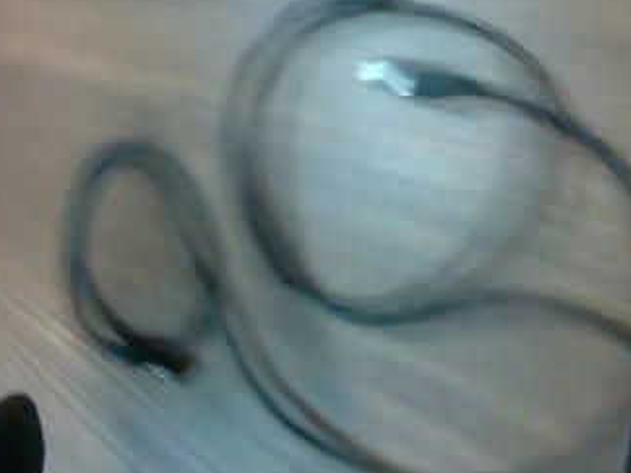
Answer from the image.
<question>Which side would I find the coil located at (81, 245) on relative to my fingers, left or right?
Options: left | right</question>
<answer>left</answer>
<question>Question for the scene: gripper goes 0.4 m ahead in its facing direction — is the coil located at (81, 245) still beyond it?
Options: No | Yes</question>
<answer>No</answer>
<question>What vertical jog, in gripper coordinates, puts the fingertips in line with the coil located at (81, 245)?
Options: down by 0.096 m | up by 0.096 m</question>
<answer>down by 0.096 m</answer>
